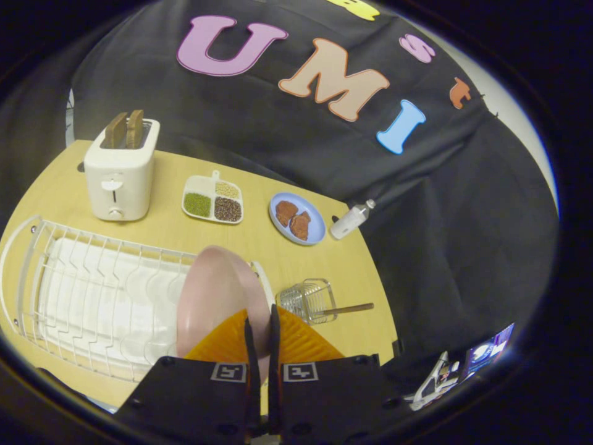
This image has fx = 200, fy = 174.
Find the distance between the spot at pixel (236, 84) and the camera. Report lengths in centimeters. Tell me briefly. Looks like 49.8 centimetres.
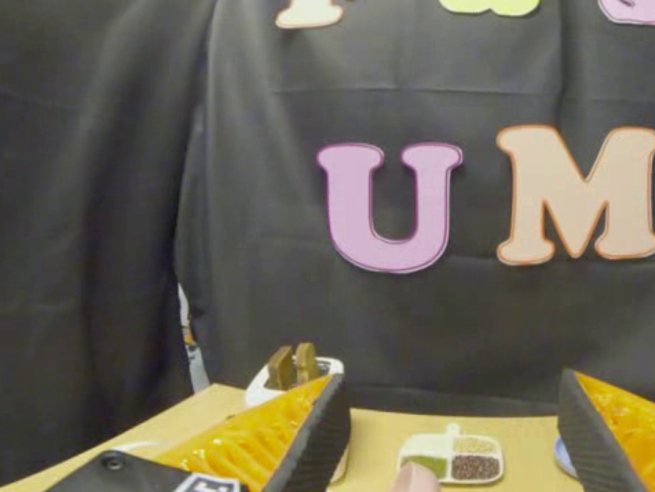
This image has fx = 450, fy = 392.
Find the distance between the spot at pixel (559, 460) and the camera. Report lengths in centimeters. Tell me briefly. Looks like 55.6 centimetres.
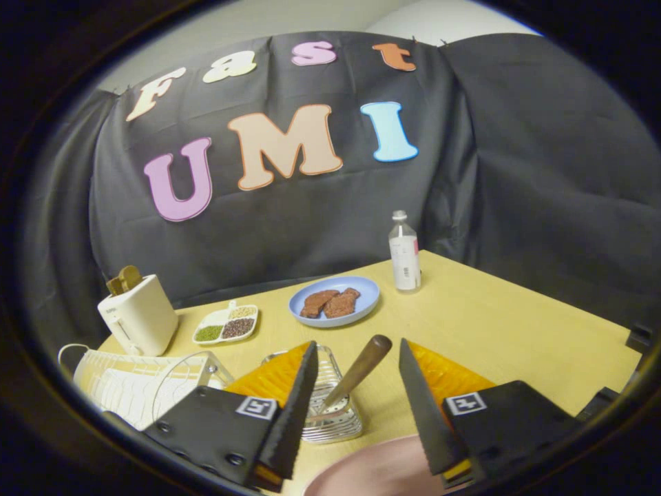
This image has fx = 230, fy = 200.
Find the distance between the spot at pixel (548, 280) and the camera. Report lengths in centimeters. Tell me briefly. Looks like 52.6 centimetres.
